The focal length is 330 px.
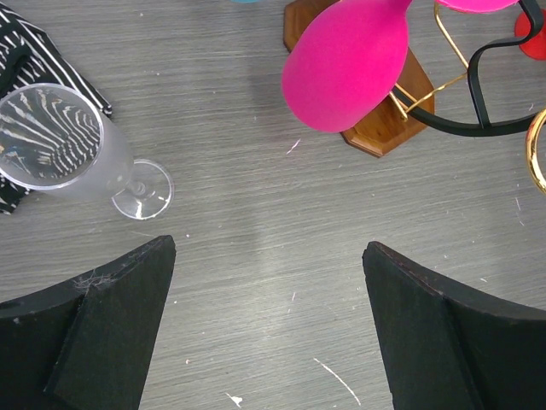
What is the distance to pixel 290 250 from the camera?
38.7 centimetres

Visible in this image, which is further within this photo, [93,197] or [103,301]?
[93,197]

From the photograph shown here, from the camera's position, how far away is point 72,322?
0.240 feet

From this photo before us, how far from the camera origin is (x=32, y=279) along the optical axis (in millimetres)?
342

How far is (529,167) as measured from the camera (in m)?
0.149

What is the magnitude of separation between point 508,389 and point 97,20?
0.462 m

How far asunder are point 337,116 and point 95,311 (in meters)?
0.222

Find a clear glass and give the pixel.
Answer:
(77,158)

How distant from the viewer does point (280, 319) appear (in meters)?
0.379

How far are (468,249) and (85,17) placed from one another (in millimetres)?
534

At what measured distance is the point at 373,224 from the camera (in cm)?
40.6

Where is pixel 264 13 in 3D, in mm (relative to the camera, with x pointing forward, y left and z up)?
(404, 11, 235)

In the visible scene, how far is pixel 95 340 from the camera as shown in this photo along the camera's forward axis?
0.272ft

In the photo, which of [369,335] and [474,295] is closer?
[474,295]

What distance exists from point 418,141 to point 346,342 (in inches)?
10.39

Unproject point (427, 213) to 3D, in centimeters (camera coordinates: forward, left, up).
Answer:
(41.8, -19.4, -0.9)

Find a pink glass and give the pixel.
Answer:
(345,64)

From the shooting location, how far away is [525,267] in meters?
0.435

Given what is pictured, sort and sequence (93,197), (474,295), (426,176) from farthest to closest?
(426,176), (93,197), (474,295)
